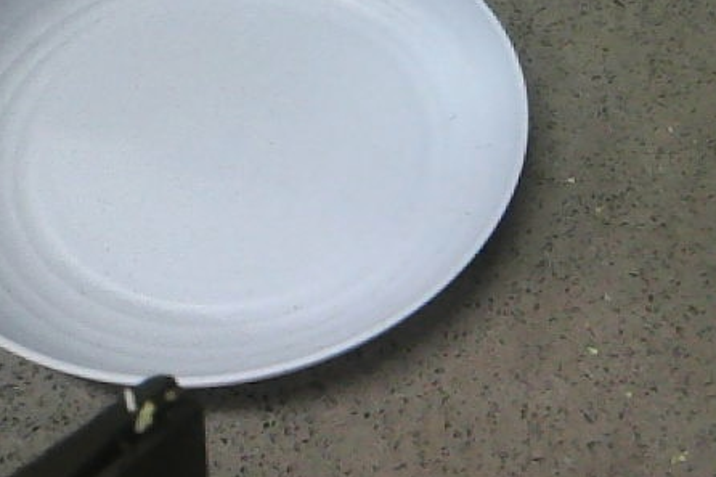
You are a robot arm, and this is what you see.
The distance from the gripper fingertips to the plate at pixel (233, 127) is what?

Distance is 9 in.

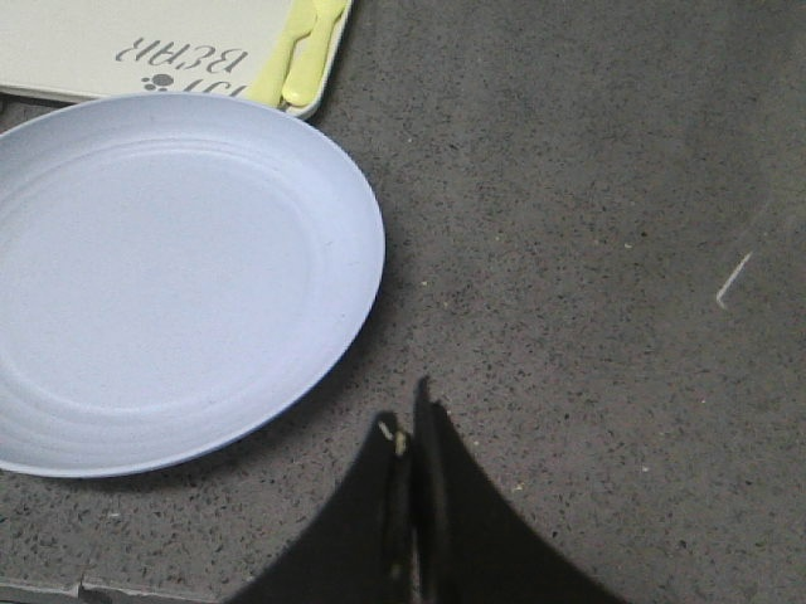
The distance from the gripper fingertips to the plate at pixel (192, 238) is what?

Distance is 10 in.

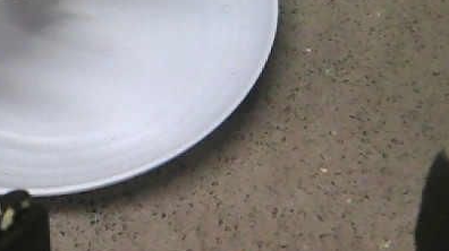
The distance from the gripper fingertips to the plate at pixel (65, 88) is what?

Distance is 8 in.

